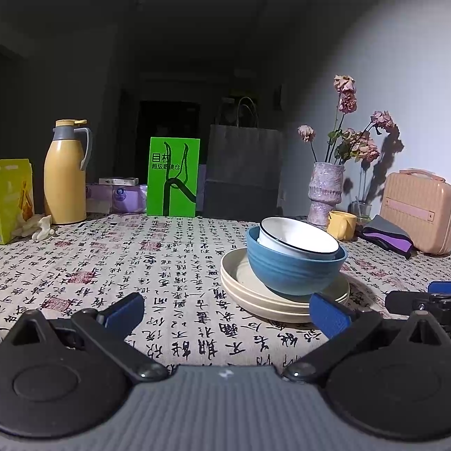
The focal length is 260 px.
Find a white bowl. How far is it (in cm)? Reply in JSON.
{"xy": [285, 232], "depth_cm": 40.8}
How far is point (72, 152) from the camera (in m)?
0.647
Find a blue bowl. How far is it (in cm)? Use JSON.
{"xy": [287, 274], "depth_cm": 31.2}
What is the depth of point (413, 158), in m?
0.851
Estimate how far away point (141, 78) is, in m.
3.870
